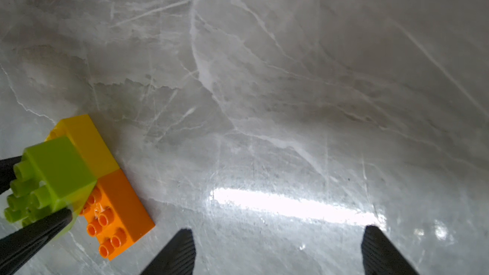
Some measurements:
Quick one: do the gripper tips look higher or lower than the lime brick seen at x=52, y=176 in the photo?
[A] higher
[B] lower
[B] lower
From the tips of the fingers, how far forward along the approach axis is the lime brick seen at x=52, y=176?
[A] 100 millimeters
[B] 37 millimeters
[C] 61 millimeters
[B] 37 millimeters
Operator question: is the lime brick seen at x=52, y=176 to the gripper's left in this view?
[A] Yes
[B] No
[A] Yes
